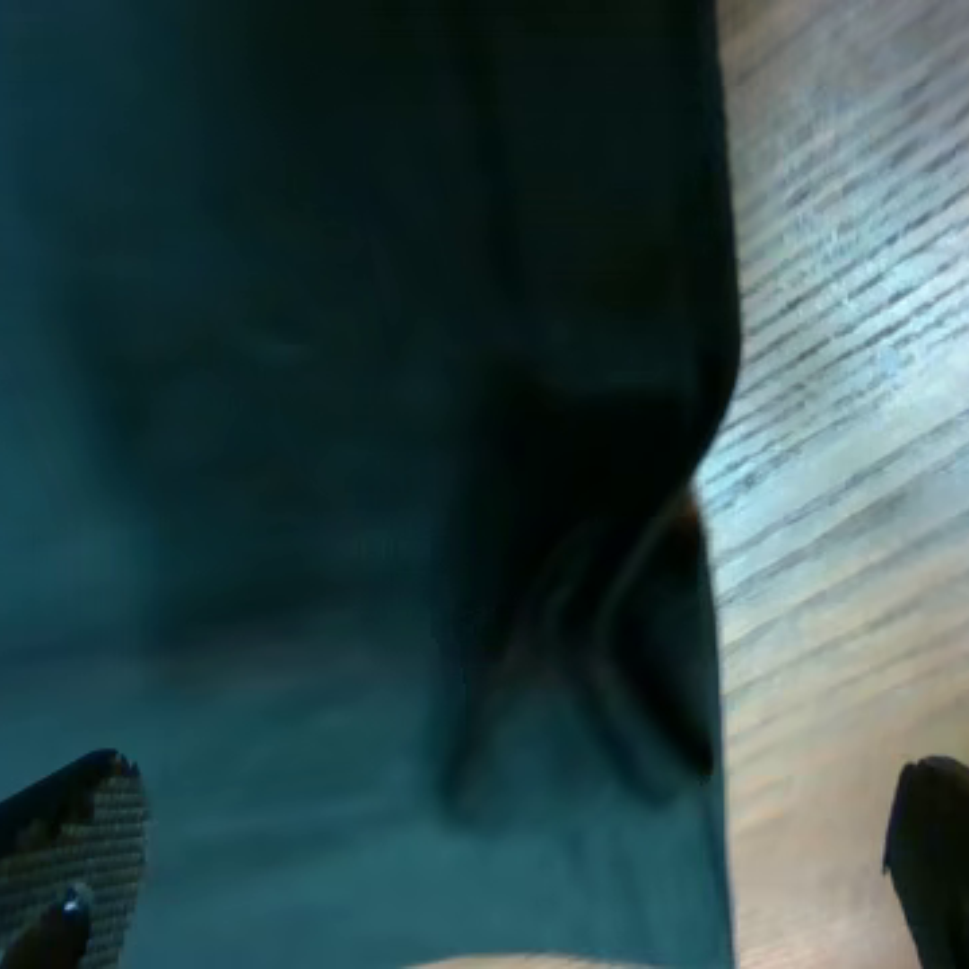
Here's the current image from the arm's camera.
Relative to the gripper, is the dark fabric located at <197, 300> on the left?
yep
In the approach direction, what's the distance between the fingertips and the dark fabric located at <197, 300> in m? Tell me briefly.
0.028 m ahead.
